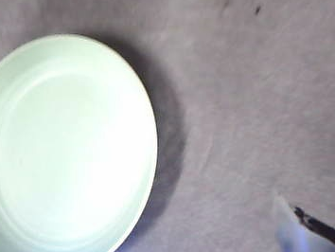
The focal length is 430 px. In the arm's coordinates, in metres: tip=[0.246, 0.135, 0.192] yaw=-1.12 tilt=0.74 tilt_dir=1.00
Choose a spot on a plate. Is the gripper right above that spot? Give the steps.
Plate: at (58, 154)
Where the gripper would land: (241, 226)
Gap right in the picture ≈ -0.151 m
Gap up in the picture ≈ 0.058 m
Picture right, in the arm's axes = (cos(yaw), sin(yaw)) = (cos(-1.12), sin(-1.12)) = (0.436, -0.900)
Picture up, in the arm's axes = (-sin(yaw), cos(yaw)) = (0.900, 0.436)
Move = gap right × picture right + gap up × picture up = -0.151 × (0.436, -0.900) + 0.058 × (0.900, 0.436) = (-0.014, 0.161) m
Target = tip + move = (0.246, 0.135) + (-0.014, 0.161) = (0.232, 0.296) m
Length of the move = √((-0.014)² + 0.161²) = 0.162 m
Lined up (within 0.02 m)? 0.162 ≥ 0.02, so no
